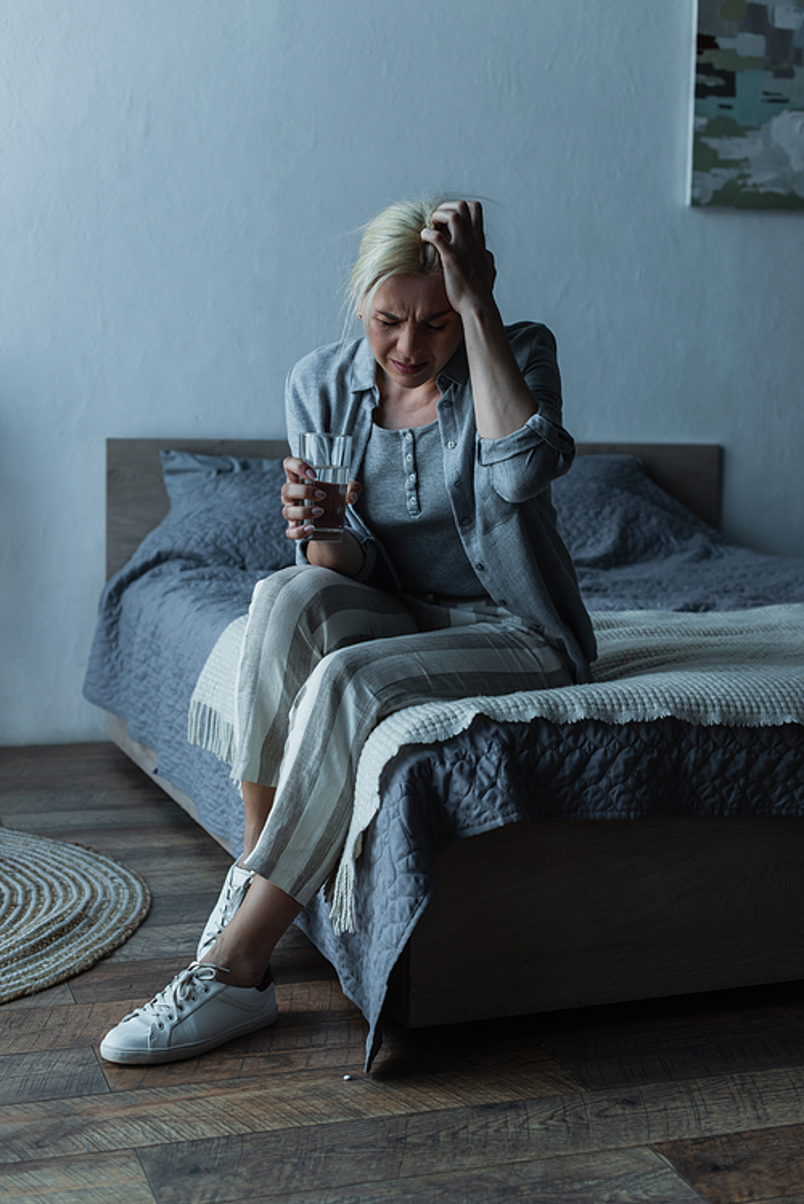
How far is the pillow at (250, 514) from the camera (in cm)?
283.0
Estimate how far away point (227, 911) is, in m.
1.538
